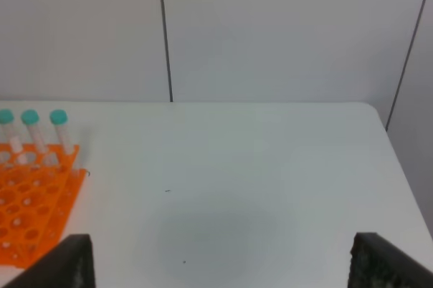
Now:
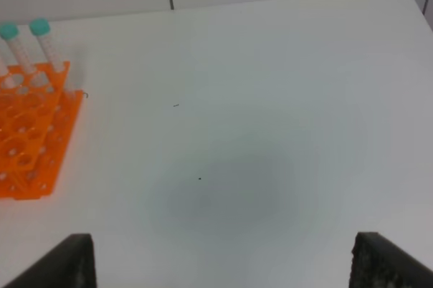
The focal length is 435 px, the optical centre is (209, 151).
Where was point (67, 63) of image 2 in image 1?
[77, 146]
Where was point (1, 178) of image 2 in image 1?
[4, 245]
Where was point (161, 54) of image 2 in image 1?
[158, 141]
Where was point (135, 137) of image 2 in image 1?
[129, 217]
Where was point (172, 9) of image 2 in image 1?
[171, 102]
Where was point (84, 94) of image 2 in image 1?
[86, 172]
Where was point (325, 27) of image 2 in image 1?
[301, 132]
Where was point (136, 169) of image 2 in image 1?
[127, 247]
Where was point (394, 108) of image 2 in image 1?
[355, 211]
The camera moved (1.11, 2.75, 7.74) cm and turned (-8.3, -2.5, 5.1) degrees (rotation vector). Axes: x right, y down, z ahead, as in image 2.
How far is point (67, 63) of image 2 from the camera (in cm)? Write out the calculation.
In image 1: (77, 146)
Lens distortion: small
With the camera's turn undone = (77, 146) rotated by (8.3, 2.5, -5.1) degrees = (94, 94)
Disparity in y = 94 - 63 = 31 px
Pixels from centre = 94 - 151 = -57 px
Depth = (focal length · move down - pixels from centre · move ahead) / disparity = (435 · 2.75 - (-57) · 7.74) / 31 = (1196.25 - (-441.18)) / 31 = 1637.43 / 31 = 52.8 cm
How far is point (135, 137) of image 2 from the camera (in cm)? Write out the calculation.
In image 1: (129, 217)
Lens distortion: small
With the camera's turn undone = (129, 217) rotated by (8.3, 2.5, -5.1) degrees = (153, 159)
Disparity in y = 159 - 137 = 22 px
Pixels from centre = 159 - 151 = 8 px
Depth = (focal length · move down - pixels from centre · move ahead) / disparity = (435 · 2.75 - 8 · 7.74) / 22 = (1196.25 - 61.92) / 22 = 1134.33 / 22 = 51.6 cm
